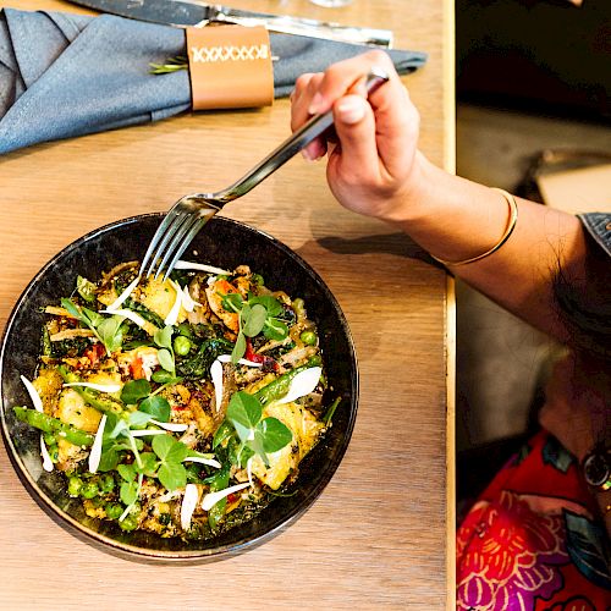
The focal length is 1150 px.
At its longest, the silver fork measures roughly 7 inches.
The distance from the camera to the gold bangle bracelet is 30 inches.
